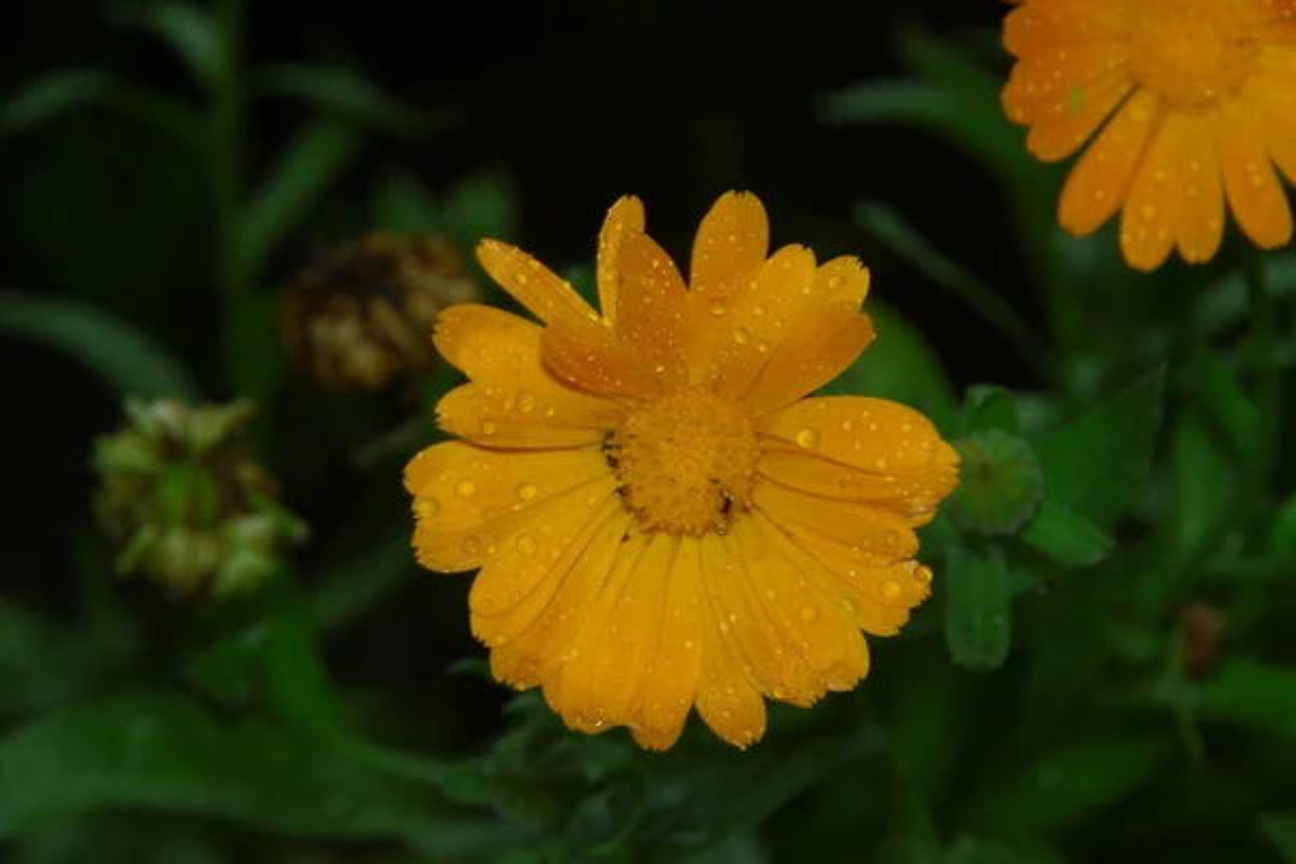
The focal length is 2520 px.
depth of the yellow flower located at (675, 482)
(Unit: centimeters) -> Around 26.7 cm
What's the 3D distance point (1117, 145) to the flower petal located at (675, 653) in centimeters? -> Around 7.5 cm
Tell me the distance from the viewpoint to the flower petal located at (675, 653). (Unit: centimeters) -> Around 25.4 cm
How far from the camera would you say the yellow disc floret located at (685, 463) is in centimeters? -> Around 26.5 cm
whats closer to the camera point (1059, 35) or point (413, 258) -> Point (1059, 35)
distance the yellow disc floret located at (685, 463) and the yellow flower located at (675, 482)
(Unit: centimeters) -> Around 0.3 cm
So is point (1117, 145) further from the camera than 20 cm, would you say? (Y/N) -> Y
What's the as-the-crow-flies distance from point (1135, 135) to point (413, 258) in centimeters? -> Around 10.6 cm
